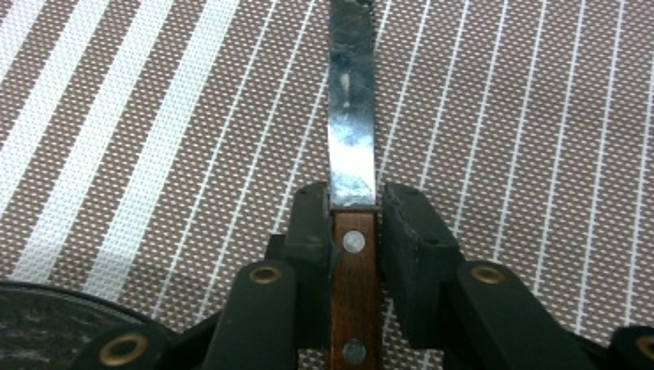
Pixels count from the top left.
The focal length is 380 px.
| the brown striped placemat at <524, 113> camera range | 12 cm |
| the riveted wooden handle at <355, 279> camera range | 9 cm |
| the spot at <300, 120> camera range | 12 cm |
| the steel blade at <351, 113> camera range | 10 cm |
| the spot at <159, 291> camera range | 11 cm |
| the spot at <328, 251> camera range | 7 cm |
